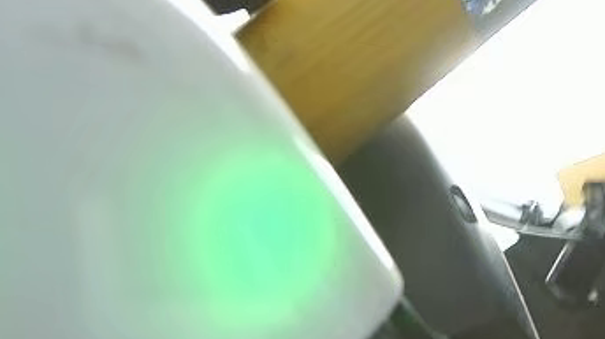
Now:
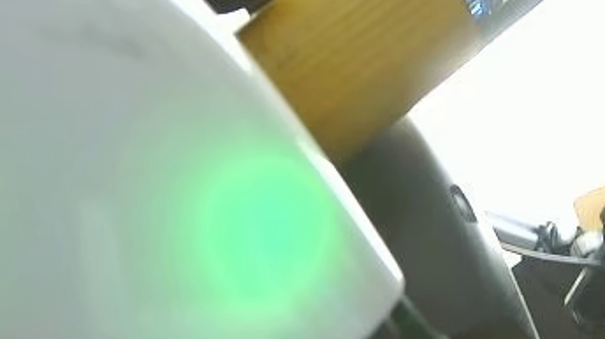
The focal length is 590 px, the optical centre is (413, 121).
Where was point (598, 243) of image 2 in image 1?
[580, 218]
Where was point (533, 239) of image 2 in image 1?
[517, 218]
